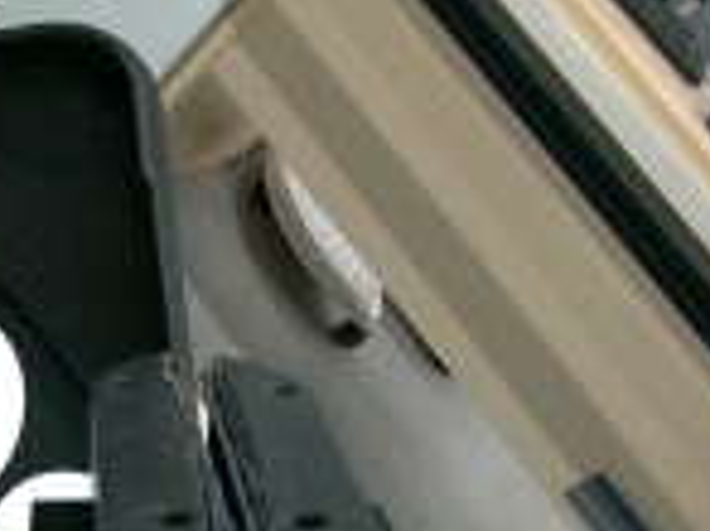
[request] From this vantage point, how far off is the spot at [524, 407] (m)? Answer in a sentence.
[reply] The range from the camera to the spot at [524, 407] is 1.508m.
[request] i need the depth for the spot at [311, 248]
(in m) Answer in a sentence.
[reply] The distance between the lens and the spot at [311, 248] is 2.000m.
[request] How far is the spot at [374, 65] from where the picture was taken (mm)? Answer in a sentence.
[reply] Measured from the camera, the spot at [374, 65] is 1484mm away.
